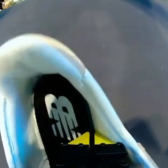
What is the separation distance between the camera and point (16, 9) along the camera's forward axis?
0.750ft

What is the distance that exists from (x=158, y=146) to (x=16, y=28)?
36.4 centimetres

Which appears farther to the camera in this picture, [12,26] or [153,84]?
[12,26]

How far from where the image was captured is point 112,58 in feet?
0.572

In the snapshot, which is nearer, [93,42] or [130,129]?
[130,129]

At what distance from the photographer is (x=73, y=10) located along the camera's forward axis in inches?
8.36

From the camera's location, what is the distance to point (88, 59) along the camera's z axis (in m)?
0.174

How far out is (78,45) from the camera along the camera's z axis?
0.598 feet

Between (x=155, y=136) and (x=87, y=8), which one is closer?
(x=155, y=136)

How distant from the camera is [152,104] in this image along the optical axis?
0.152 metres

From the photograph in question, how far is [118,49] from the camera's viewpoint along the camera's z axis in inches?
7.08

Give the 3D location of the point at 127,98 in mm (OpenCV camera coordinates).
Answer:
(63, 22, 155)

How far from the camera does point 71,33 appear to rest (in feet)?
0.624

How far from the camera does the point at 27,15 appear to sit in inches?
8.41

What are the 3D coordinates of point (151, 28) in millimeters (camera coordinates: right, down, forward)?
(151, -129, 200)

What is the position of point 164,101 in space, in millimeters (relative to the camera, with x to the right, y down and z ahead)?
(135, 28, 153)

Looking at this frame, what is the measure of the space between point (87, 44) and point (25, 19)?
169 mm

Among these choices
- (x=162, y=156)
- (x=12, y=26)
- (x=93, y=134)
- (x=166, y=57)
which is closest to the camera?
(x=93, y=134)

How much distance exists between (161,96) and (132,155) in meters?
0.129

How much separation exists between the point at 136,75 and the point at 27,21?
0.252 metres

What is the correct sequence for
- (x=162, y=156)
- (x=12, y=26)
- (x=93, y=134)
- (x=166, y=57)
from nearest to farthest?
(x=93, y=134) → (x=162, y=156) → (x=166, y=57) → (x=12, y=26)

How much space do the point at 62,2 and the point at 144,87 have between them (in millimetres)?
264

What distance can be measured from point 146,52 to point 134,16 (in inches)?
4.16
